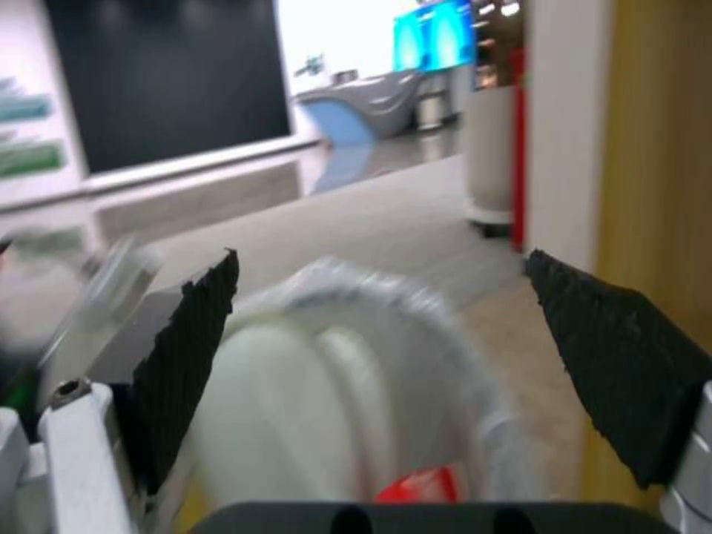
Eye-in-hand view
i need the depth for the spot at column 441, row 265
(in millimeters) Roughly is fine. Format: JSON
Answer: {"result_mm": 1392}
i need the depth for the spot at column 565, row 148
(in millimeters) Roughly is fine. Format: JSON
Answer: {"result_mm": 1010}
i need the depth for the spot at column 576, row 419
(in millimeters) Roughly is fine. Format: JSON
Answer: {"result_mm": 665}
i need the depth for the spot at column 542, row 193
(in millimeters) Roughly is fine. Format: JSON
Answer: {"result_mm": 1103}
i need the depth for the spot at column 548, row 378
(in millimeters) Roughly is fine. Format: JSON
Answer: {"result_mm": 771}
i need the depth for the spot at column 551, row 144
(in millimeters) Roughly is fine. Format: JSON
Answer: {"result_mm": 1044}
